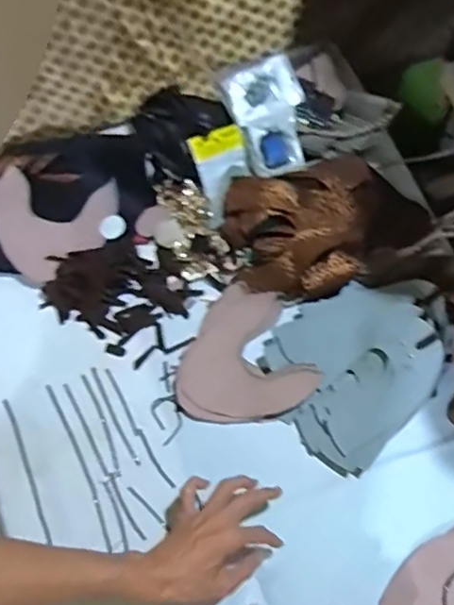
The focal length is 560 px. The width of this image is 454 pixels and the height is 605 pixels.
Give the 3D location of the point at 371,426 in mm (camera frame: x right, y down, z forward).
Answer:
(173, 149, 650)

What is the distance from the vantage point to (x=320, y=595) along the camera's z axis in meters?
0.604

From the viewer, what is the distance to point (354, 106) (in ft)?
2.983

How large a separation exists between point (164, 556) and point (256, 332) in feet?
1.099

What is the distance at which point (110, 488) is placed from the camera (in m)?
0.678

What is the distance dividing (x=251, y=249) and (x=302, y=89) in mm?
277

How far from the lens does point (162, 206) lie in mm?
834

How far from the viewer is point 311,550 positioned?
24.80 inches

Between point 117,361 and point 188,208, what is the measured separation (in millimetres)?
236

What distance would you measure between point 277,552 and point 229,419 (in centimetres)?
17.7

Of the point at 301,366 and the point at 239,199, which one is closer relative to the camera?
the point at 301,366

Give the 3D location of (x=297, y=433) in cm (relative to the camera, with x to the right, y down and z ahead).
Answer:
(9.0, 16.8, 69.5)

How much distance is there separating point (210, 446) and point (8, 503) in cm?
25.1

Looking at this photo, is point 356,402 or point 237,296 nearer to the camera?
point 356,402

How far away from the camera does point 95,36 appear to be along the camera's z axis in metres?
0.918

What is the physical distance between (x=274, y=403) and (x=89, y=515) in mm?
266

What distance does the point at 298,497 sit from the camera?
0.660 m

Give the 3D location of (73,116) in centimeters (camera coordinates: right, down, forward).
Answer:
(-24.7, -29.2, 100.9)

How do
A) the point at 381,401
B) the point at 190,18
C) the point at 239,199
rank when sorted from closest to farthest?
the point at 381,401
the point at 239,199
the point at 190,18

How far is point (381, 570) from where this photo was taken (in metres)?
0.614

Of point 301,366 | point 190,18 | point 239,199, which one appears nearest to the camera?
point 301,366

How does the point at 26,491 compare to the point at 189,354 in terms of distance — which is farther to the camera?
the point at 189,354

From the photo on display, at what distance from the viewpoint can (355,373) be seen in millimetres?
691
